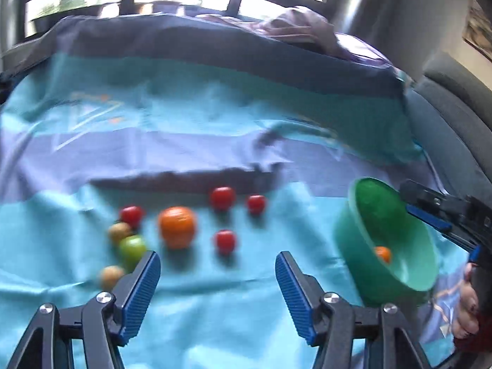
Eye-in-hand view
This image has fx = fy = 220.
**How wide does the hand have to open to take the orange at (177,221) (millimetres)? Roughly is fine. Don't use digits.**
thirty-nine millimetres

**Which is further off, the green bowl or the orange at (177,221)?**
the green bowl

